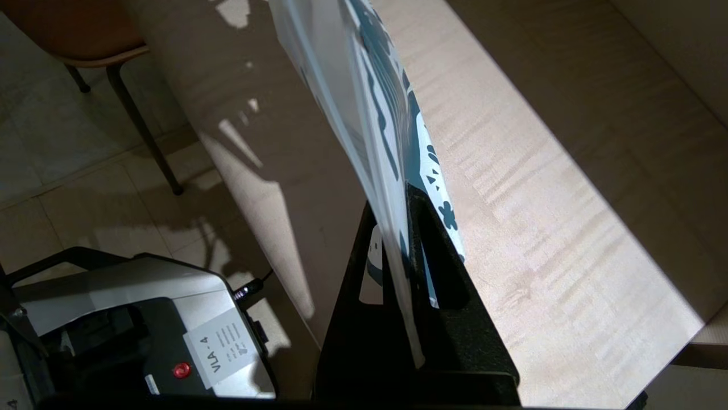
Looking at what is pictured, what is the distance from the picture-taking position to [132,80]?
3.369 ft

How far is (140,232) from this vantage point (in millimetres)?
901

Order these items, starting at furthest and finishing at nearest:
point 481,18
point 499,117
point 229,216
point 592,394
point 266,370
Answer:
point 229,216
point 266,370
point 481,18
point 499,117
point 592,394

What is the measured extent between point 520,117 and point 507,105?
0.041 feet

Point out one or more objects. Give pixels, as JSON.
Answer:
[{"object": "printed bag", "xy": [364, 97]}]

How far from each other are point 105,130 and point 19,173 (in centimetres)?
22.2

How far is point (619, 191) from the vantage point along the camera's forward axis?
0.847ft

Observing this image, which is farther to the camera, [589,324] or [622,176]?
[622,176]

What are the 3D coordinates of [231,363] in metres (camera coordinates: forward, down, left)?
(0.621, 0.268, 0.228)

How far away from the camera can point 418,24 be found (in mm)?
279

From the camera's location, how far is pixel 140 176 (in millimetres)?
944

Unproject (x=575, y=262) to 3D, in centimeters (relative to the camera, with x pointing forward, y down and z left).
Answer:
(23.4, 3.6, -13.5)

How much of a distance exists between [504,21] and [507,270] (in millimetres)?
202

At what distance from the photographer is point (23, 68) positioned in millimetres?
1004

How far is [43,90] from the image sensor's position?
99.2 cm

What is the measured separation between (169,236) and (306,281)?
0.828 meters

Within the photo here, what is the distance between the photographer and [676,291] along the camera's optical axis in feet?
0.784

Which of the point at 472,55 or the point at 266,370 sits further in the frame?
the point at 266,370
